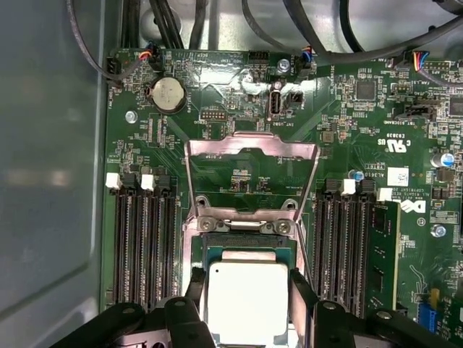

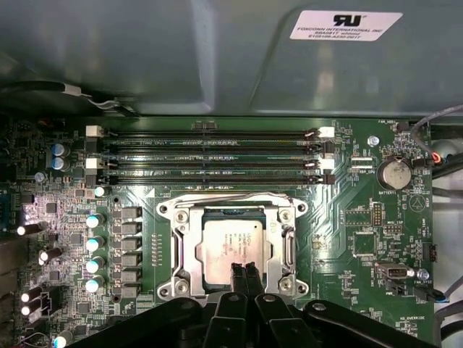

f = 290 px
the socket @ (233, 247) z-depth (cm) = 19.2
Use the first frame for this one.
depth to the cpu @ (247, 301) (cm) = 14.7
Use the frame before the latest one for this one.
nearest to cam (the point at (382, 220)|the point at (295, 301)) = point at (295, 301)
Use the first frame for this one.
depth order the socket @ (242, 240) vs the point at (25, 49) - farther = socket @ (242, 240)
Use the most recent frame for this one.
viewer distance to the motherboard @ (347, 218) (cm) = 20.4
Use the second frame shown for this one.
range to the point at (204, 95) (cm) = 17.0
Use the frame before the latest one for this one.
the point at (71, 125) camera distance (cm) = 14.9
